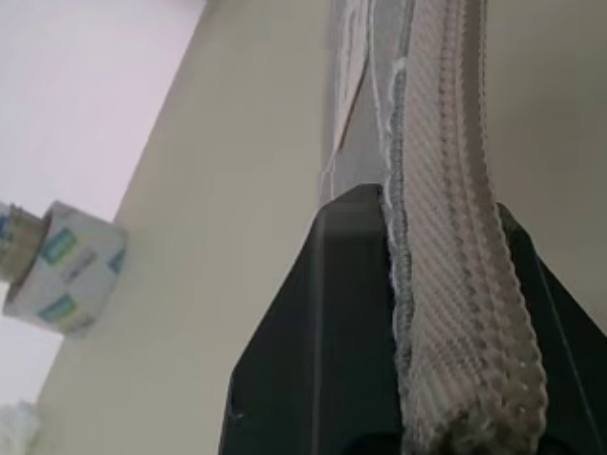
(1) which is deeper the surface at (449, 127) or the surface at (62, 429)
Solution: surface at (62, 429)
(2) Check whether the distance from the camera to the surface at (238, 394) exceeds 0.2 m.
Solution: no
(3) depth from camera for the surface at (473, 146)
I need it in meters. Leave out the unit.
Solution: 0.069
